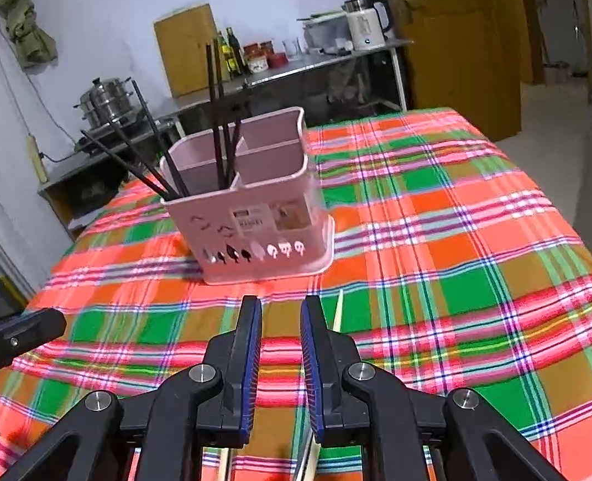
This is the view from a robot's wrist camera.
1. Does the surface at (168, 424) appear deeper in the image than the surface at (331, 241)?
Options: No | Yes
No
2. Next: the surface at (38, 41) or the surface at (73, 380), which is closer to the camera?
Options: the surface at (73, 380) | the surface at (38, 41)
the surface at (73, 380)
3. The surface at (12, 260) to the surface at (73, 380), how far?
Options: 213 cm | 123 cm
123 cm
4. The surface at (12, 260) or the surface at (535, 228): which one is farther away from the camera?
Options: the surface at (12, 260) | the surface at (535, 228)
the surface at (12, 260)
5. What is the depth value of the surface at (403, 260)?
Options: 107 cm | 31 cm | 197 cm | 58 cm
31 cm
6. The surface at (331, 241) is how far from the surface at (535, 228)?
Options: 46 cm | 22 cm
22 cm
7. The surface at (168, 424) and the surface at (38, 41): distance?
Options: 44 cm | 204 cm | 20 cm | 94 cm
204 cm
